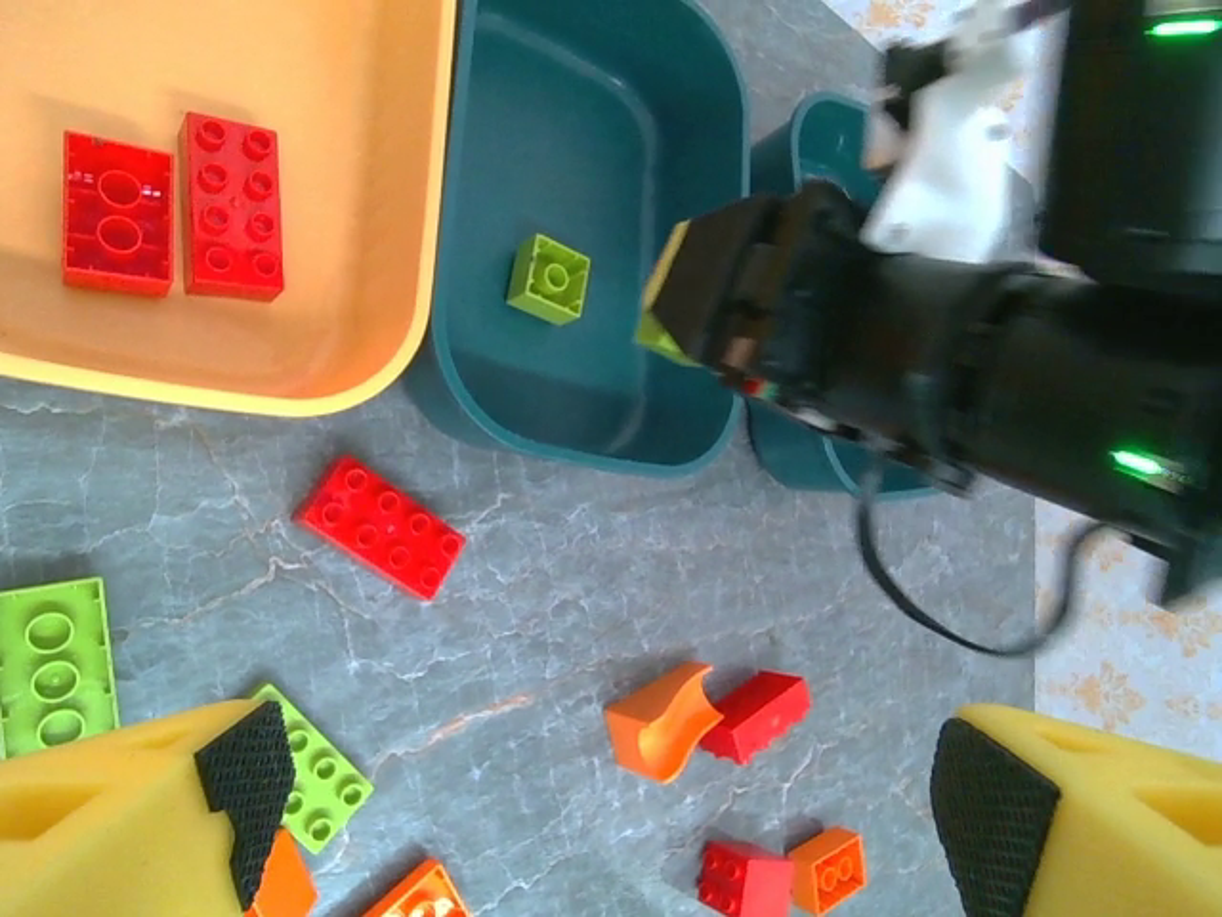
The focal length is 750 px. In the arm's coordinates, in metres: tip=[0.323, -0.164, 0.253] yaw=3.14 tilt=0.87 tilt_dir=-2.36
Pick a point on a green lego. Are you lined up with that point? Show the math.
Green lego: pixel (329, 793)
Where the gripper would land if it went straight down: (208, 616)
Gap right in the image ≈ 0.044 m
Gap up in the image ≈ -0.071 m
Image right, in the arm's axes = (cos(yaw), sin(yaw)) = (cos(3.14), sin(3.14)) = (-1.000, 0.002)
Image up, in the arm's axes = (-sin(yaw), cos(yaw)) = (-0.002, -1.000)
Move = gap right · image right + gap up · image up = 0.044 · (-1.000, 0.002) + (-0.071) · (-0.002, -1.000) = (-0.044, 0.071) m
New position = tip + move = (0.323, -0.164) + (-0.044, 0.071) = (0.279, -0.093) m
Length of the move = √((-0.044)² + 0.071²) = 0.084 m
Lined up (within 0.02 m)? 0.084 ≥ 0.02, so no
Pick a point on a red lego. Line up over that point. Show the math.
Red lego: pixel (371, 520)
Where the gripper would land if it went straight down: (208, 616)
Gap right in the image ≈ 0.055 m
Gap up in the image ≈ 0.036 m
Image right, in the arm's axes = (cos(yaw), sin(yaw)) = (cos(3.14), sin(3.14)) = (-1.000, 0.002)
Image up, in the arm's axes = (-sin(yaw), cos(yaw)) = (-0.002, -1.000)
Move = gap right · image right + gap up · image up = 0.055 · (-1.000, 0.002) + 0.036 · (-0.002, -1.000) = (-0.055, -0.036) m
New position = tip + move = (0.323, -0.164) + (-0.055, -0.036) = (0.268, -0.200) m
Length of the move = √((-0.055)² + (-0.036)²) = 0.066 m
Lined up to begin with (within 0.02 m)? 0.066 ≥ 0.02, so no
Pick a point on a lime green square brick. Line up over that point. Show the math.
Lime green square brick: pixel (548, 281)
Where the gripper would land if it went straight down: (208, 616)
Gap right in the image ≈ 0.137 m
Gap up in the image ≈ 0.150 m
Image right, in the arm's axes = (cos(yaw), sin(yaw)) = (cos(3.14), sin(3.14)) = (-1.000, 0.002)
Image up, in the arm's axes = (-sin(yaw), cos(yaw)) = (-0.002, -1.000)
Move = gap right · image right + gap up · image up = 0.137 · (-1.000, 0.002) + 0.150 · (-0.002, -1.000) = (-0.137, -0.150) m
New position = tip + move = (0.323, -0.164) + (-0.137, -0.150) = (0.186, -0.314) m
Length of the move = √((-0.137)² + (-0.150)²) = 0.203 m
Lined up to begin with (within 0.02 m)? 0.203 ≥ 0.02, so no
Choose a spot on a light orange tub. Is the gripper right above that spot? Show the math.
Light orange tub: pixel (350, 77)
Where the gripper would land if it went straight down: (208, 616)
Gap right in the image ≈ 0.045 m
Gap up in the image ≈ 0.230 m
Image right, in the arm's axes = (cos(yaw), sin(yaw)) = (cos(3.14), sin(3.14)) = (-1.000, 0.002)
Image up, in the arm's axes = (-sin(yaw), cos(yaw)) = (-0.002, -1.000)
Move = gap right · image right + gap up · image up = 0.045 · (-1.000, 0.002) + 0.230 · (-0.002, -1.000) = (-0.045, -0.230) m
New position = tip + move = (0.323, -0.164) + (-0.045, -0.230) = (0.278, -0.394) m
Length of the move = √((-0.045)² + (-0.230)²) = 0.234 m
Lined up (within 0.02 m)? 0.234 ≥ 0.02, so no
